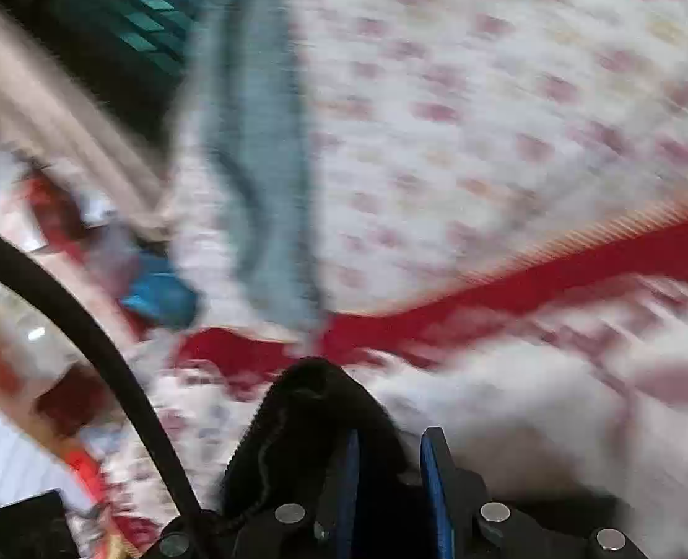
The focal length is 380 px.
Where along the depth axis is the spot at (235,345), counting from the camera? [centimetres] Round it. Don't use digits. seventy-six centimetres
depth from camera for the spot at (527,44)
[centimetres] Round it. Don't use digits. twenty-eight centimetres
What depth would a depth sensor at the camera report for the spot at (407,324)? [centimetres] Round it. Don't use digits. thirty-nine centimetres
